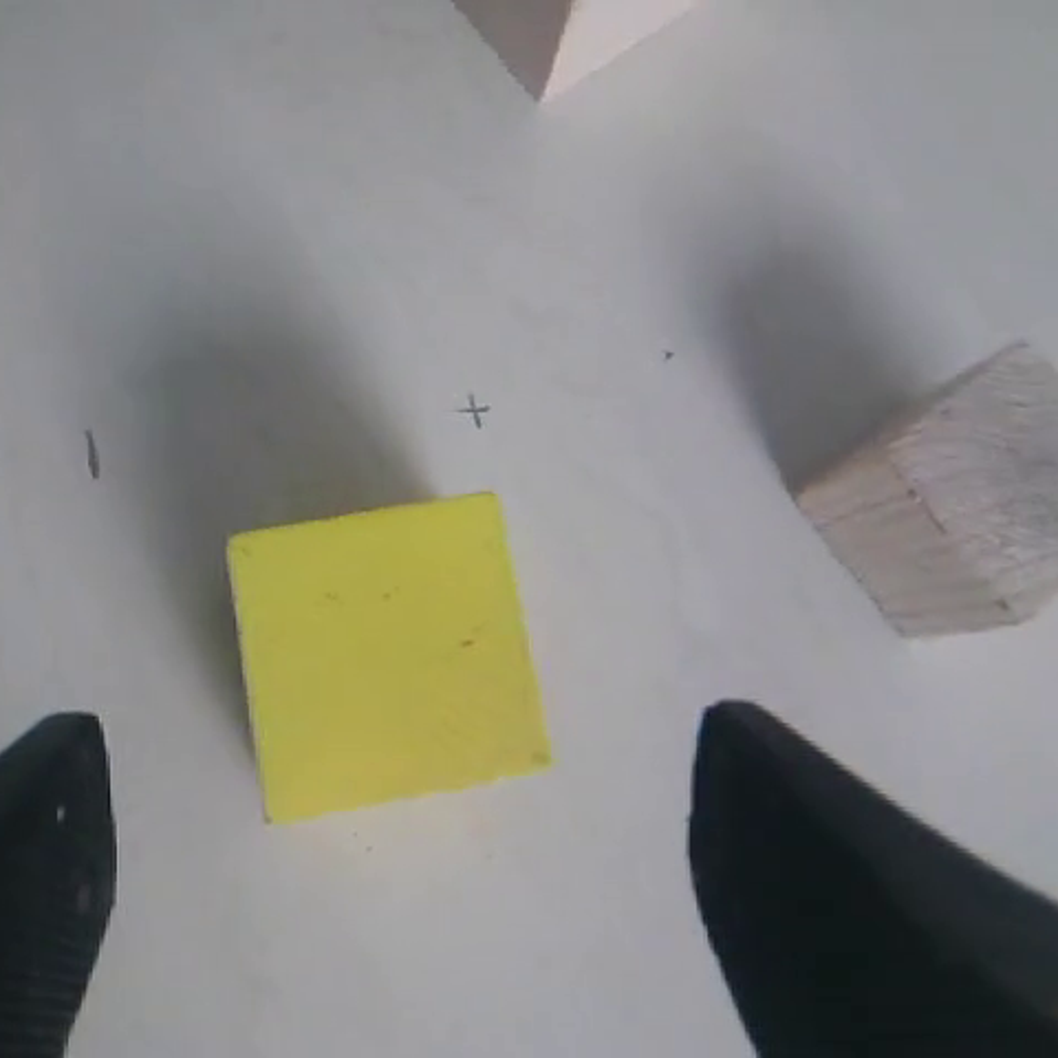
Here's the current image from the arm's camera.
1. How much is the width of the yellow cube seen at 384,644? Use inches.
2.3
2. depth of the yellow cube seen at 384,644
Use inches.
9.0
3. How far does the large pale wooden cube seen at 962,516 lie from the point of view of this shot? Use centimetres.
25.7
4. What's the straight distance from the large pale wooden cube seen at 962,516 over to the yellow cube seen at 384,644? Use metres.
0.141
